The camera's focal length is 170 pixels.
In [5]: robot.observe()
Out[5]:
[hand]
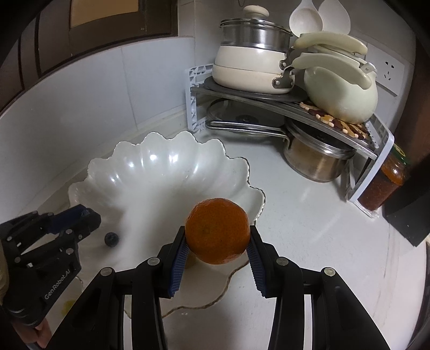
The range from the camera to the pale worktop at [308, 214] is 246 mm.
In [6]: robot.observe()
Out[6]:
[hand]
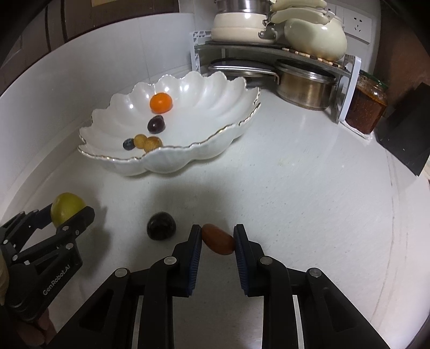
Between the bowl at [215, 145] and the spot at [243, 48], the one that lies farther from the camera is the spot at [243, 48].
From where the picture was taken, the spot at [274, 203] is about 173 mm away.
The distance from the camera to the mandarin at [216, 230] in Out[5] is 92 mm.
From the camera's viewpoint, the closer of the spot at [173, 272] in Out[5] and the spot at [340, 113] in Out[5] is the spot at [173, 272] in Out[5].
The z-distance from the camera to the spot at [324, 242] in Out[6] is 138 mm.
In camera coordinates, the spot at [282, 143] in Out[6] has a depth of 237 mm.
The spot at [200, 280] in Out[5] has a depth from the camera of 156 mm.
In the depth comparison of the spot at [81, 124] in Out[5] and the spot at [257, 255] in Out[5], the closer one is the spot at [257, 255] in Out[5].
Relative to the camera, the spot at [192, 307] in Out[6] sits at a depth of 112 mm.
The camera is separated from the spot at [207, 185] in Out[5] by 262 mm.
